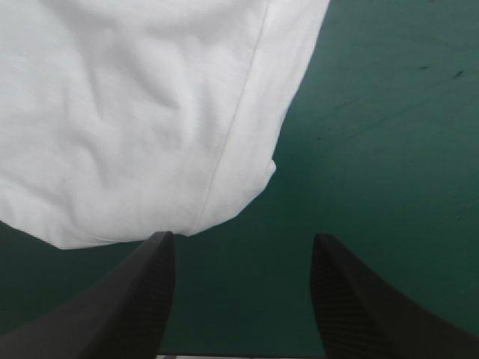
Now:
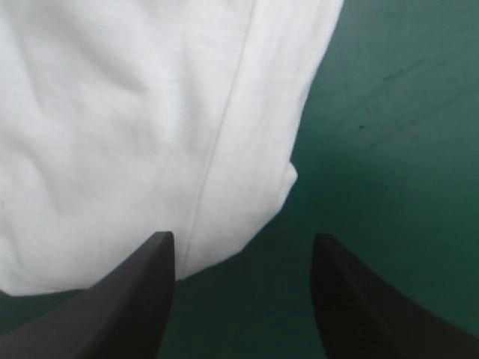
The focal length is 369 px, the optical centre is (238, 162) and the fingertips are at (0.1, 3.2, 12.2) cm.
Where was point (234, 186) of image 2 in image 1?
[236, 171]
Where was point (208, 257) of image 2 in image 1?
[215, 218]
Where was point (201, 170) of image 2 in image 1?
[214, 161]
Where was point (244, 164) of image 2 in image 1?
[243, 158]
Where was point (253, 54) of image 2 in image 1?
[251, 88]
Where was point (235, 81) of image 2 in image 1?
[238, 105]
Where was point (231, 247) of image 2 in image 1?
[231, 212]
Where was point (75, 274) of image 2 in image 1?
[117, 231]
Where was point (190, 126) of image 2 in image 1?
[206, 132]
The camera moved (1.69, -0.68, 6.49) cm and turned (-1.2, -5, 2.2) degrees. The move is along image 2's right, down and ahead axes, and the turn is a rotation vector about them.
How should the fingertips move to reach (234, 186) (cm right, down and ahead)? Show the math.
Match in image 1: (236, 171)
Lens distortion: small
Corrected for the turn = (236, 171) rotated by (1.2, 5, -2.2) degrees = (268, 163)
Shift in x = 268 - 234 = 34 px
Pixels from centre = 268 - 238 = 30 px
Depth = (focal length * move right - pixels from centre * move ahead) / shift = (369 * 1.69 - 30 * 6.49) / 34 = (623.61 - 194.7) / 34 = 428.91 / 34 = 12.6 cm
Right of the camera = (x - centre x) * depth / focal length = (234 - 238) * 12.6 / 369 = -0.1 cm
Down from the camera = (y - centre y) * depth / focal length = (186 - 162) * 12.6 / 369 = 0.8 cm
Offset = (right, down, depth) - fingertips = (-0.1, 0.8, 12.6) - (0.1, 3.2, 12.2) = (-0.2, -2.4, 0.4) cm
Is that point where the fingertips would close? no
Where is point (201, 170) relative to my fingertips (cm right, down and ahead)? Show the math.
Match in image 1: (214, 161)
Lens distortion: small
Corrected for the turn = (214, 161) rotated by (1.2, 5, -2.2) degrees = (246, 154)
Shift in x = 246 - 201 = 45 px
Pixels from centre = 246 - 238 = 8 px
Depth = (focal length * move right - pixels from centre * move ahead) / shift = (369 * 1.69 - 8 * 6.49) / 45 = (623.61 - 51.92) / 45 = 571.69 / 45 = 12.7 cm
Right of the camera = (x - centre x) * depth / focal length = (201 - 238) * 12.7 / 369 = -1.3 cm
Down from the camera = (y - centre y) * depth / focal length = (170 - 162) * 12.7 / 369 = 0.3 cm
Offset = (right, down, depth) - fingertips = (-1.3, 0.3, 12.7) - (0.1, 3.2, 12.2) = (-1.4, -2.9, 0.5) cm
Is that point where the fingertips would close? no
